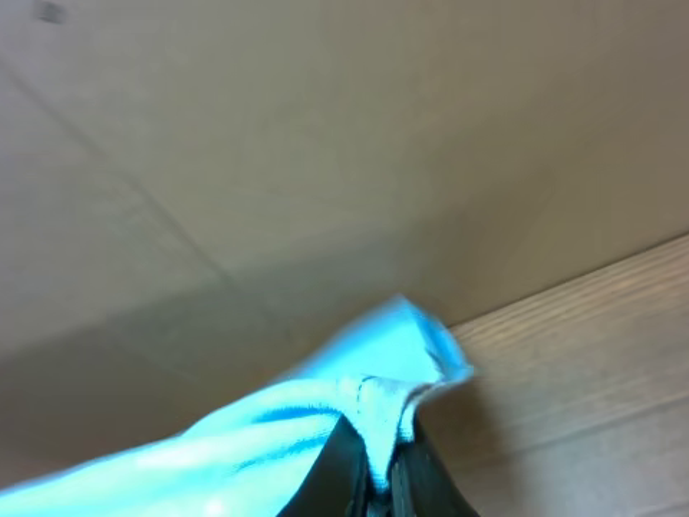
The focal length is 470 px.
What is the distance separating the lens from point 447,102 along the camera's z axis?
37.3 centimetres

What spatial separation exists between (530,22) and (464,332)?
0.373 meters

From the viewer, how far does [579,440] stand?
46.6 cm

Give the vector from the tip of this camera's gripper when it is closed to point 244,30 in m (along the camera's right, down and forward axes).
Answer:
(-0.073, -0.187, 0.220)

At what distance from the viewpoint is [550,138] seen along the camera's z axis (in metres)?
0.414

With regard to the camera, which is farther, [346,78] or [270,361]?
[270,361]

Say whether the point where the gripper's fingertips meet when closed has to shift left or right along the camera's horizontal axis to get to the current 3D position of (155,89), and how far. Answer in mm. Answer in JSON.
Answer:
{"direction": "left", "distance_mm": 139}

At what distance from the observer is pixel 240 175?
0.395m

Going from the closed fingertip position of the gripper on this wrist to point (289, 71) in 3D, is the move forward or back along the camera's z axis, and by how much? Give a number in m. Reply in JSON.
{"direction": "forward", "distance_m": 0.244}

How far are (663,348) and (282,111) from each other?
1.506 ft

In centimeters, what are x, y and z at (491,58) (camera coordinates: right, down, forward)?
(11.4, -15.5, 35.1)

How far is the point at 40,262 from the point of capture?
1.396ft

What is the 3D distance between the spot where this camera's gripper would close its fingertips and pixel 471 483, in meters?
0.465

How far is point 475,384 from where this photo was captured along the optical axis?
0.548 meters

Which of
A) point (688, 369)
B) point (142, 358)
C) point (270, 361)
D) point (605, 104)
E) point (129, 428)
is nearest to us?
point (605, 104)

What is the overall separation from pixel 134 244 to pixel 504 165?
34.6cm

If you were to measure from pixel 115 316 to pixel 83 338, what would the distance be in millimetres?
49

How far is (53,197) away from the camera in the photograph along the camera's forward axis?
1.250 ft

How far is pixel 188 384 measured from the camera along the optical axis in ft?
1.966

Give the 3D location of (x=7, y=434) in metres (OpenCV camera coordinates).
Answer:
(-0.421, 0.221, 0.612)

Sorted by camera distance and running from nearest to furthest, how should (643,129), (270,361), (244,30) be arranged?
(244,30) < (643,129) < (270,361)

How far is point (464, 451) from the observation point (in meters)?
0.511

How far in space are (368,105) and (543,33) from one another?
144mm

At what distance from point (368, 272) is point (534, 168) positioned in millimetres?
200

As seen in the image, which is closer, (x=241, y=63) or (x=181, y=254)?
(x=241, y=63)

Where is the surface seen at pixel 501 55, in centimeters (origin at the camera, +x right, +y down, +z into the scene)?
(12.2, -15.7, 35.1)

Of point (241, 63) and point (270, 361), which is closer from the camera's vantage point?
point (241, 63)
